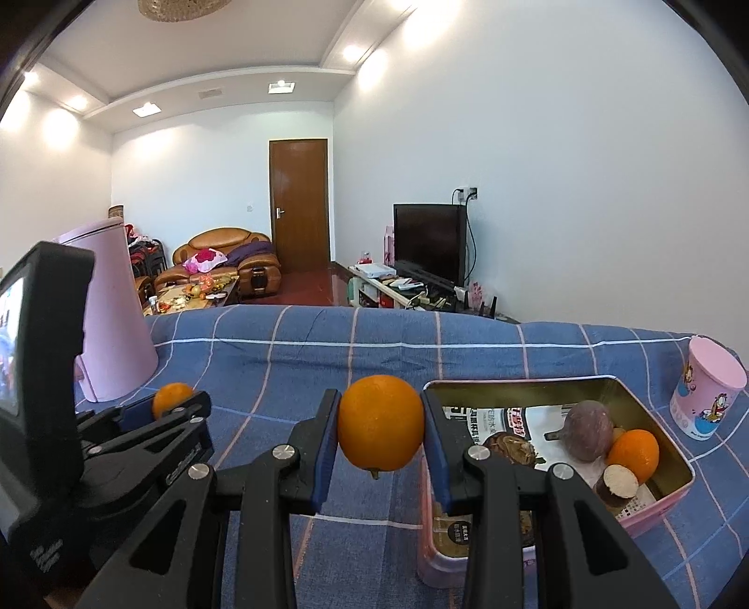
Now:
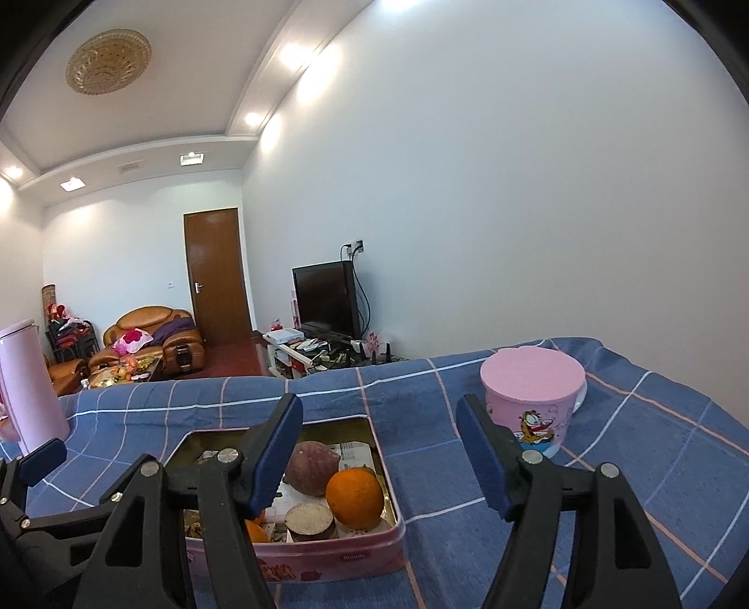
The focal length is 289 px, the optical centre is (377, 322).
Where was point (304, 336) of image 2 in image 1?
[397, 274]
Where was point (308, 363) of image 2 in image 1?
[405, 303]
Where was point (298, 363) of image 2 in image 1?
[388, 300]
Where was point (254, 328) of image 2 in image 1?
[332, 259]
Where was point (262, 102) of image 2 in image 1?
[363, 37]
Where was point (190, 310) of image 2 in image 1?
[269, 235]
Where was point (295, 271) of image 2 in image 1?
[397, 206]
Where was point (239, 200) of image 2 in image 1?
[330, 131]
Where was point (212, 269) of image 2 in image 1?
[295, 196]
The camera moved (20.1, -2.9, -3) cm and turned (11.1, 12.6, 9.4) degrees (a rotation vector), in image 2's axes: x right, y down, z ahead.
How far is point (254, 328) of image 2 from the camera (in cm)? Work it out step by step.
Match in image 1: (332, 259)
Lens distortion: too large to triangulate
Depth by eye: about 417.2 cm
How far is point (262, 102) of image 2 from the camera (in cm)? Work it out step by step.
Match in image 1: (363, 37)
Lens distortion: too large to triangulate
Depth by eye: about 221.6 cm
